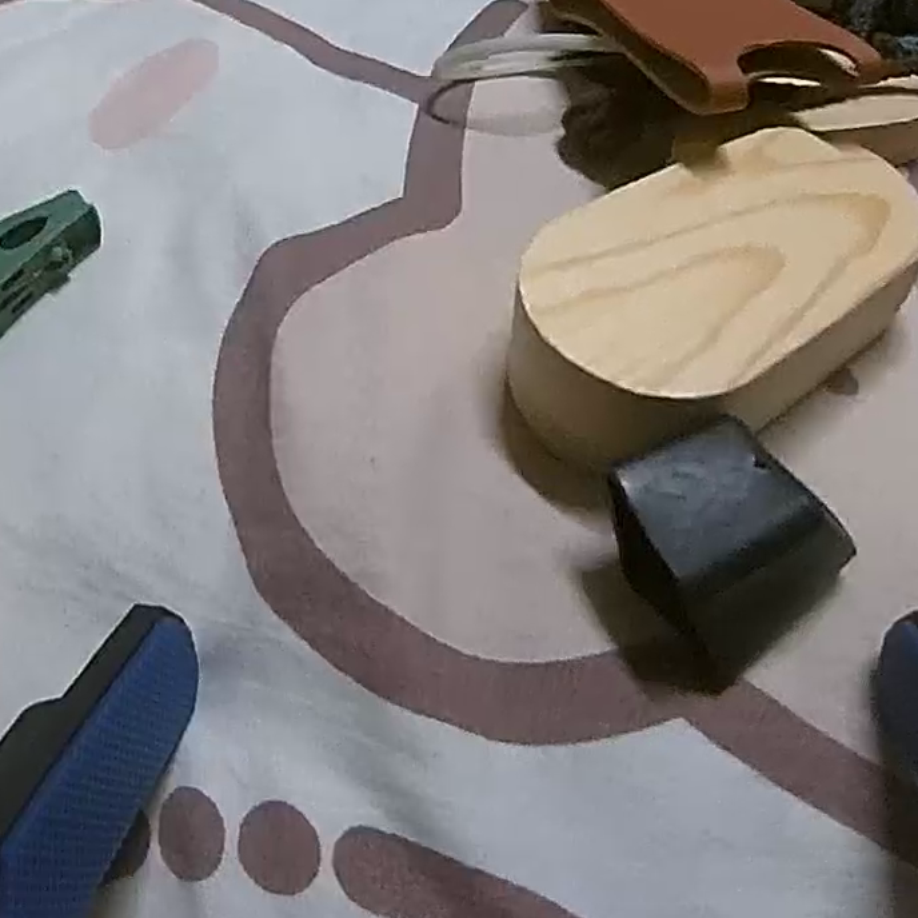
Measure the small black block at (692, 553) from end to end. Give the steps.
Real size ≈ 2.6 cm
Edges: (644, 601), (783, 467)
Apparent size = √((783 - 644)² + (601 - 467)²) = 193 px
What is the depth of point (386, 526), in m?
0.114
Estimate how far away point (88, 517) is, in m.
0.107
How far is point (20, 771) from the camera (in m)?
0.066
